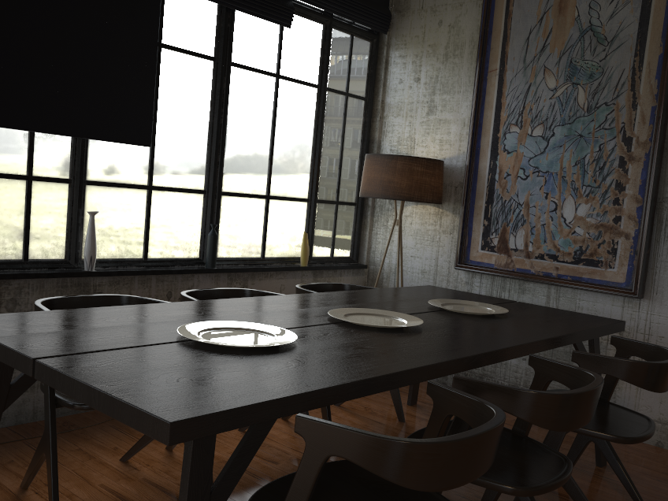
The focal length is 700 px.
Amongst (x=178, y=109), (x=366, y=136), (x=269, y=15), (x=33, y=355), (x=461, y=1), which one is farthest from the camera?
(x=366, y=136)

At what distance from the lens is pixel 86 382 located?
2.25 metres

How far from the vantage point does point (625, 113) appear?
210 inches

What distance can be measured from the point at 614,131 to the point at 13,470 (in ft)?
15.5

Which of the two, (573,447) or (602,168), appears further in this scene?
(602,168)

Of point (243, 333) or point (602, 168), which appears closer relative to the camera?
point (243, 333)

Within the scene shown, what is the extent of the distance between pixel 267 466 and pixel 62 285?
1.82 metres

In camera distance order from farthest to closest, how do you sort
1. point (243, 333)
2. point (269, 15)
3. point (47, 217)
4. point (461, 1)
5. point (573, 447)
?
point (461, 1), point (269, 15), point (47, 217), point (573, 447), point (243, 333)

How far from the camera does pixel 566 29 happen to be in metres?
5.66

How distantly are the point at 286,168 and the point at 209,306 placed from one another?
8.59 ft

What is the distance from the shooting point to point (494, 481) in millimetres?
2790

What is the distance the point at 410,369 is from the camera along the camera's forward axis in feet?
9.20

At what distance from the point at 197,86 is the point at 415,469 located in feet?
13.5

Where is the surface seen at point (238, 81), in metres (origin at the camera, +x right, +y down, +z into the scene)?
(-0.78, -1.37, 5.70)

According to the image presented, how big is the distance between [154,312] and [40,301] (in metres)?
0.61

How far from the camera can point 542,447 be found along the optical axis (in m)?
3.27

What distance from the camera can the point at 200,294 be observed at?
448cm

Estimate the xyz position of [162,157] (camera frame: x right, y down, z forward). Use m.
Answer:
(-1.28, -0.70, 5.25)

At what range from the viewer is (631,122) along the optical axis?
5314mm

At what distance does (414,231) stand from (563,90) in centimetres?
188

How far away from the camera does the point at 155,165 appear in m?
5.22

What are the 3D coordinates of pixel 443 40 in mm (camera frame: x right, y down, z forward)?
(1015, -1952, 6505)

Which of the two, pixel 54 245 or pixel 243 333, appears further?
pixel 54 245
